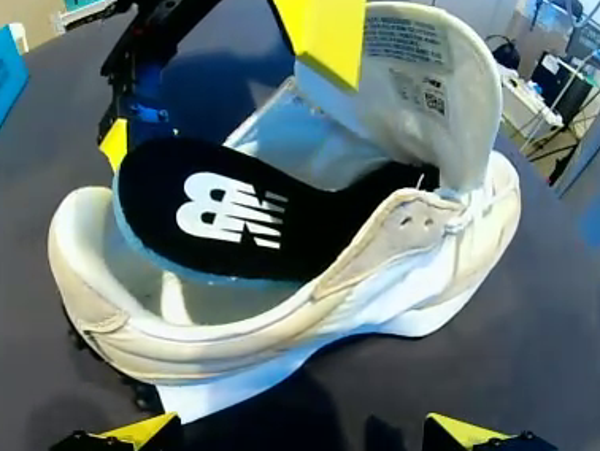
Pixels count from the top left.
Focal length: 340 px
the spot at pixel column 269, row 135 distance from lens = 15.0 cm.
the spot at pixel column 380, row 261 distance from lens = 11.0 cm.
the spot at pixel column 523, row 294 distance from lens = 21.4 cm.
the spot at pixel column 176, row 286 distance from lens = 12.2 cm.
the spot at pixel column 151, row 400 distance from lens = 15.7 cm.
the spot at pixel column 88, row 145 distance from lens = 29.5 cm.
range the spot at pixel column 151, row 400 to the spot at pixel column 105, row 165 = 21.8 cm.
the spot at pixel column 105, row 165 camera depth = 27.4 cm.
